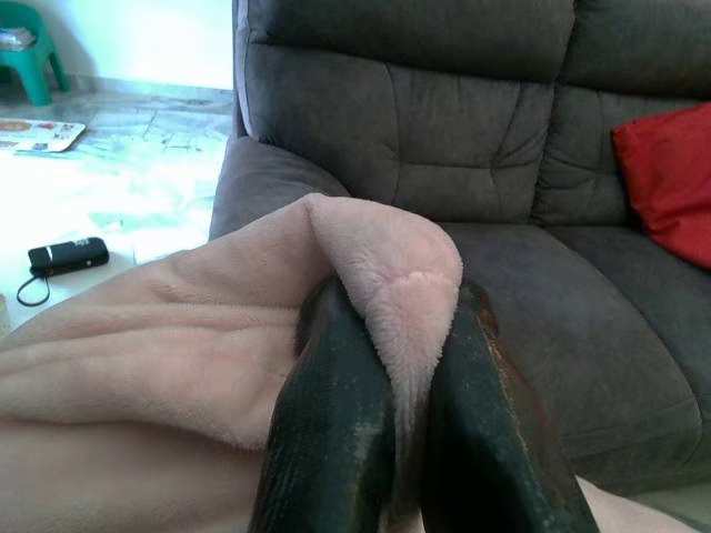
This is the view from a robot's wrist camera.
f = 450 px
Question: The spot at (509, 268) — depth? Tell me briefly.
Answer: It's about 83.1 cm away.

Question: The spot at (382, 108) — depth? Tell me briefly.
Answer: It's about 89.2 cm away.

Question: The spot at (504, 171) — depth? Tell me briefly.
Answer: It's about 100.9 cm away.

Question: The spot at (196, 422) — depth? Tell me briefly.
Answer: It's about 8.3 cm away.

Question: The spot at (352, 294) — depth? Tell me briefly.
Answer: It's about 6.9 cm away.

Question: The spot at (429, 358) — depth? Tell me briefly.
Answer: It's about 6.0 cm away.

Question: What is the distance between the spot at (196, 422) and the spot at (663, 205), measured point to point? Tell me briefly.
Answer: Just about 118.6 cm.

Question: How far is the spot at (663, 205) from where the picture was taken? Tell me briefly.
Answer: Roughly 101.5 cm from the viewpoint.

